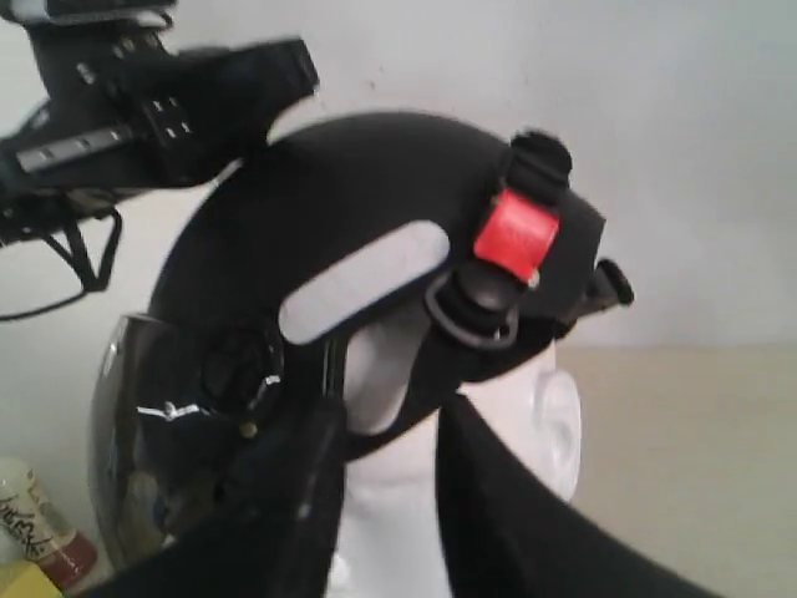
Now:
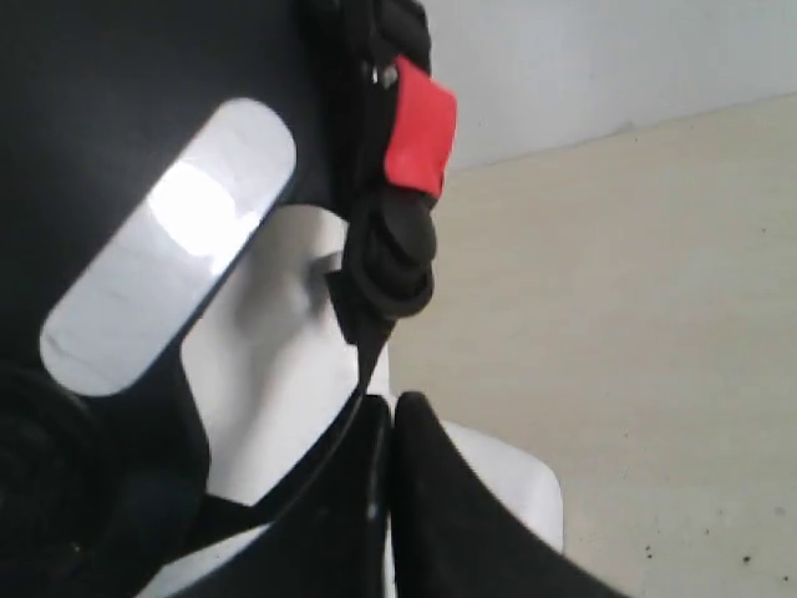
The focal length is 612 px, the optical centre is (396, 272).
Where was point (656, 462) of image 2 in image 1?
out of view
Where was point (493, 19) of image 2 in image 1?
[698, 224]
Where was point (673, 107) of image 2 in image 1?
out of view
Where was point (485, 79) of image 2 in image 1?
[683, 272]
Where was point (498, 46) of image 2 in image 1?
[700, 247]
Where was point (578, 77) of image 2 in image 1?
[777, 287]
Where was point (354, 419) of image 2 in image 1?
on the gripper
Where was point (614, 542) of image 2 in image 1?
out of view
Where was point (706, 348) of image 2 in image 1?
out of view
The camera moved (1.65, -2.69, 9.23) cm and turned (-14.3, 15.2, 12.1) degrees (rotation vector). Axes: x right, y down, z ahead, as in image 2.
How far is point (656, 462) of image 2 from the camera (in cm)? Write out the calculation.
Match in image 1: out of view, so can't triangulate
Estimated depth: about 37.0 cm
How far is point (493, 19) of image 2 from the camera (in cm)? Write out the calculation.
Match in image 1: (698, 224)
Lens distortion: small
With the camera's turn undone = (698, 224) rotated by (14.3, -15.2, -12.1) degrees = (496, 30)
Disparity in y = 30 - 19 = 11 px
Pixels from centre = 30 - 272 = -242 px
Depth = (focal length * move down - pixels from centre * move ahead) / disparity = (612 * (-2.69) - (-242) * 9.23) / 11 = (-1646.28 - (-2233.66)) / 11 = 587.38 / 11 = 53.4 cm
